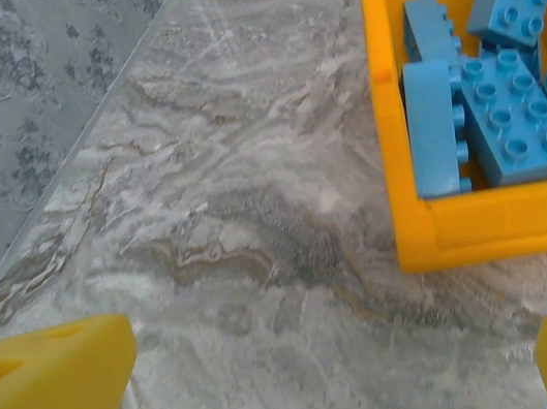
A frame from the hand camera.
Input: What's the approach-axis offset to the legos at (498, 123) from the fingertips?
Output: 0.092 metres
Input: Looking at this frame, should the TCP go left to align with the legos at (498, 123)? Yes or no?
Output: no
